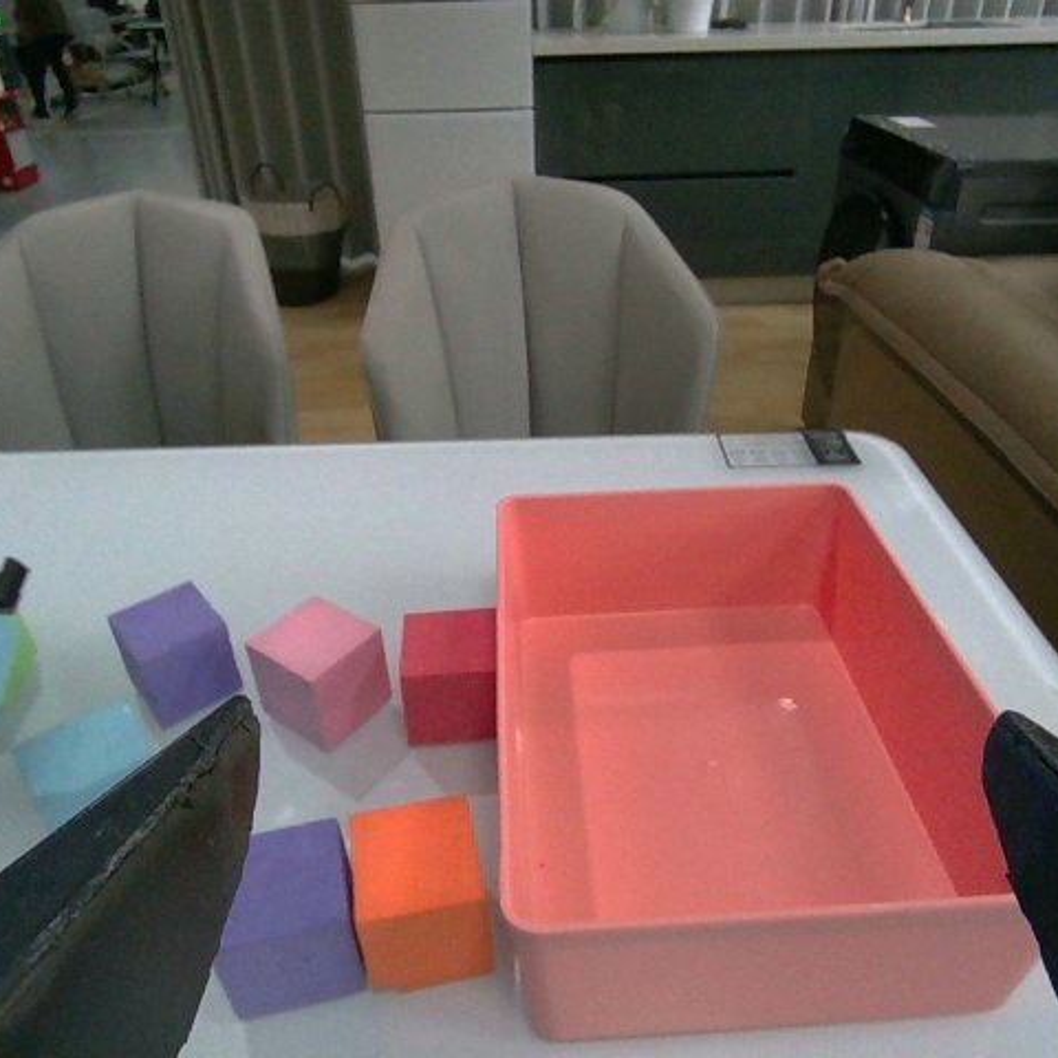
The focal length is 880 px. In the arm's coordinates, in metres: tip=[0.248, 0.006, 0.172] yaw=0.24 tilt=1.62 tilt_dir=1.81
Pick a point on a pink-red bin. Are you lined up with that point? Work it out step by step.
Pink-red bin: at (770, 970)
Where the gripper would land if lowered vertically: below the image
Gap right in the image ≈ 0.080 m
Gap up in the image ≈ 0.167 m
Image right, in the arm's axes = (cos(yaw), sin(yaw)) = (cos(0.24), sin(0.24)) = (0.971, 0.238)
Image up, in the arm's axes = (-sin(yaw), cos(yaw)) = (-0.238, 0.971)
Move = gap right * image right + gap up * image up = 0.080 * (0.971, 0.238) + 0.167 * (-0.238, 0.971) = (0.038, 0.181) m
Target = tip + move = (0.248, 0.006) + (0.038, 0.181) = (0.286, 0.187) m
Length of the move = sqrt(0.038^2 + 0.181^2) = 0.185 m
Lined up (within 0.02 m)? 0.185 >= 0.02, so no
